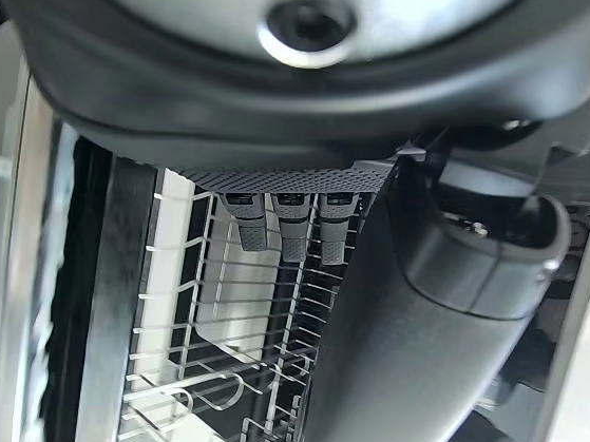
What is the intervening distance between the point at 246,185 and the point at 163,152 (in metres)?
0.036

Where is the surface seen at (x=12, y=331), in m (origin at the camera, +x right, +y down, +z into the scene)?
(-0.130, 0.051, 0.153)

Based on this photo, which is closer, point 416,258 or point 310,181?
point 416,258

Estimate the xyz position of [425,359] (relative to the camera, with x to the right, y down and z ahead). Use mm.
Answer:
(28, 30, 65)

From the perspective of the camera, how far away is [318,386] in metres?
0.084

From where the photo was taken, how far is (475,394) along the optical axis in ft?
0.222

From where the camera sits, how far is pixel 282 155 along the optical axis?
0.066 meters

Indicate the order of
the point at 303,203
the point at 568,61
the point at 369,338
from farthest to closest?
1. the point at 303,203
2. the point at 369,338
3. the point at 568,61

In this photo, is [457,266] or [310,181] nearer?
[457,266]

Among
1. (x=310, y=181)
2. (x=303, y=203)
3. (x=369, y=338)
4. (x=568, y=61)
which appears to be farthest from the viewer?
(x=303, y=203)

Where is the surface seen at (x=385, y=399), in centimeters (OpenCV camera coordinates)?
(2.2, 4.3, 7.3)

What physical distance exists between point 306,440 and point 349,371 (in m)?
0.031

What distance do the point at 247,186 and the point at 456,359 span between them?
2.83 inches

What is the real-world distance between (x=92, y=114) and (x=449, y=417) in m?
0.096

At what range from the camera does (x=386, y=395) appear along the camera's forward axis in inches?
2.87

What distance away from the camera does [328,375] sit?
8.0 cm

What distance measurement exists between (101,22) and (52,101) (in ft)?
0.058

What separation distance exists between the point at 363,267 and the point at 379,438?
4.7 centimetres

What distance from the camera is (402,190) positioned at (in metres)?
0.061

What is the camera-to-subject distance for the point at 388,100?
0.053 metres

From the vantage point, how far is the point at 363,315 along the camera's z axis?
0.228ft

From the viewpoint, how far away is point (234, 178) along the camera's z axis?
0.093 metres
